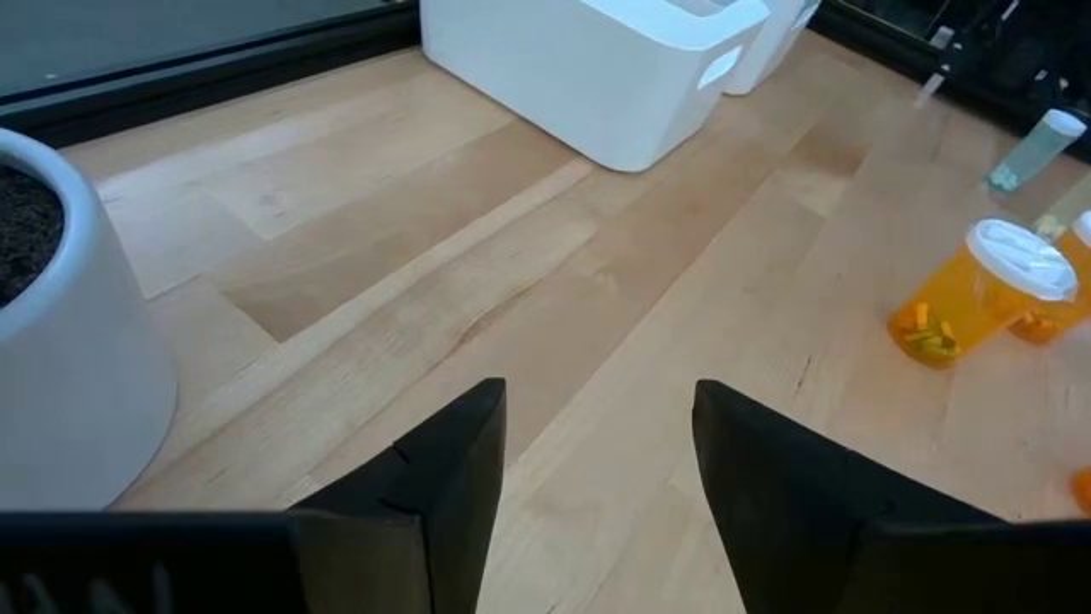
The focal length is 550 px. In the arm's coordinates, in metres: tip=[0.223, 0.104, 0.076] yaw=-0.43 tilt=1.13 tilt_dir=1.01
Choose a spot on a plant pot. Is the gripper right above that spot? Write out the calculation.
Plant pot: pixel (89, 384)
Spot straight below the gripper: (511, 559)
Gap right in the image ≈ -0.112 m
Gap up in the image ≈ 0.016 m
Image right, in the arm's axes = (cos(yaw), sin(yaw)) = (cos(-0.43), sin(-0.43)) = (0.909, -0.417)
Image up, in the arm's axes = (-sin(yaw), cos(yaw)) = (0.417, 0.909)
Move = gap right · image right + gap up · image up = -0.112 · (0.909, -0.417) + 0.016 · (0.417, 0.909) = (-0.095, 0.061) m
New position = tip + move = (0.223, 0.104) + (-0.095, 0.061) = (0.128, 0.165) m
Distance to move = √((-0.095)² + 0.061²) = 0.113 m
Lined up (within 0.02 m)? 0.113 ≥ 0.02, so no
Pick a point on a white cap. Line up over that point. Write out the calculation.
White cap: pixel (1013, 253)
Spot straight below the gripper: (511, 559)
Gap right in the image ≈ 0.204 m
Gap up in the image ≈ 0.123 m
Image right, in the arm's axes = (cos(yaw), sin(yaw)) = (cos(-0.43), sin(-0.43)) = (0.909, -0.417)
Image up, in the arm's axes = (-sin(yaw), cos(yaw)) = (0.417, 0.909)
Move = gap right · image right + gap up · image up = 0.204 · (0.909, -0.417) + 0.123 · (0.417, 0.909) = (0.237, 0.027) m
New position = tip + move = (0.223, 0.104) + (0.237, 0.027) = (0.460, 0.131) m
Distance to move = √(0.237² + 0.027²) = 0.239 m
Already lined up (within 0.02 m)? 0.239 ≥ 0.02, so no
